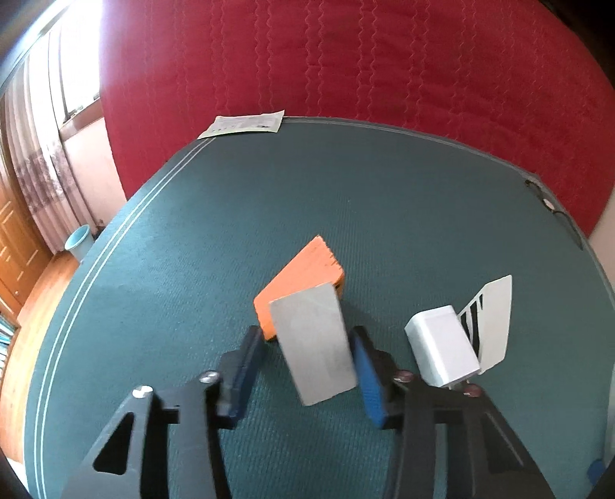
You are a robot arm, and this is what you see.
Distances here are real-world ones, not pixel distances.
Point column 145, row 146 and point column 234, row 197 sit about 519 mm from each other.
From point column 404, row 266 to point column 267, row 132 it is 309 mm.
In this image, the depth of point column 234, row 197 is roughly 212 mm.
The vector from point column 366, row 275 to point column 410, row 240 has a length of 56 mm.
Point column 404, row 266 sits 160 mm from the camera.
